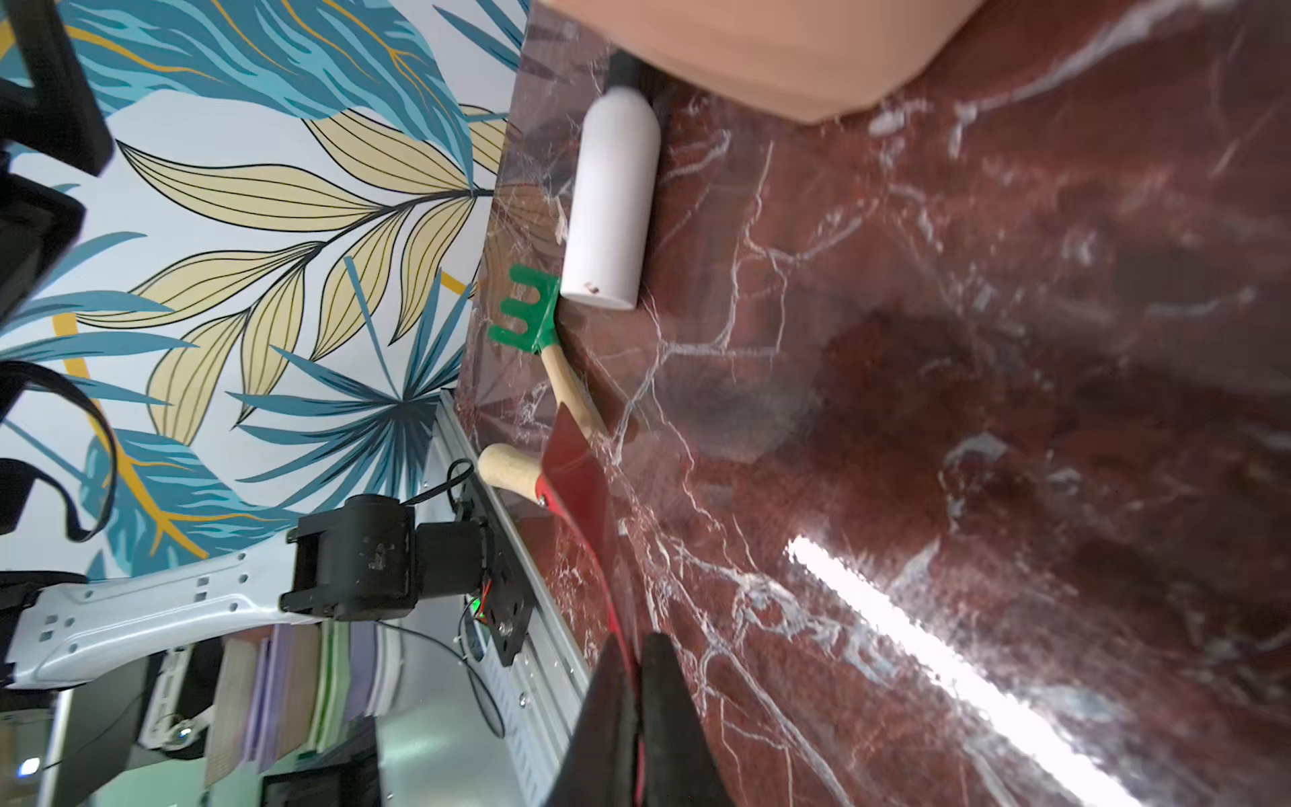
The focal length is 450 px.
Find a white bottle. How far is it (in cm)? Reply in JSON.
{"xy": [620, 124], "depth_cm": 25.7}
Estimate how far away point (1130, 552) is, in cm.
11.2
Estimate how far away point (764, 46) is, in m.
0.136
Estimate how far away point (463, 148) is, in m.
0.588
